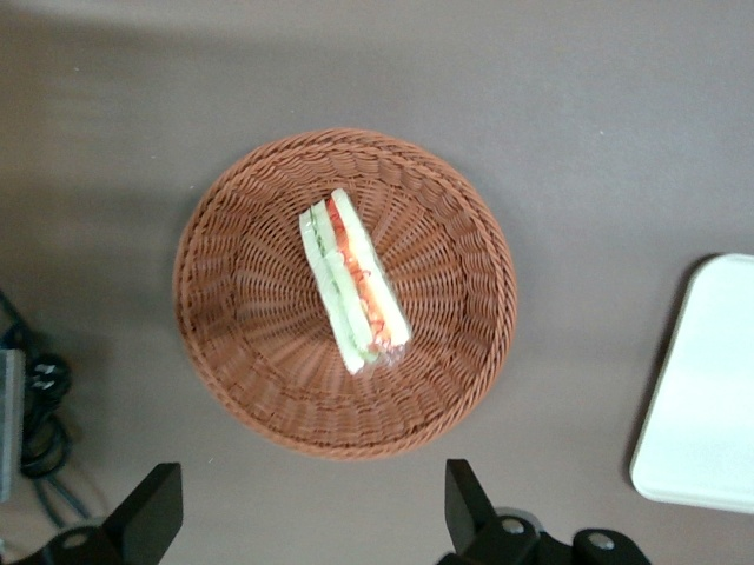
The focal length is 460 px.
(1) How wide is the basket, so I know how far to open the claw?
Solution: around 0.290m
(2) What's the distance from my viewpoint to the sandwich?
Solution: around 0.342m
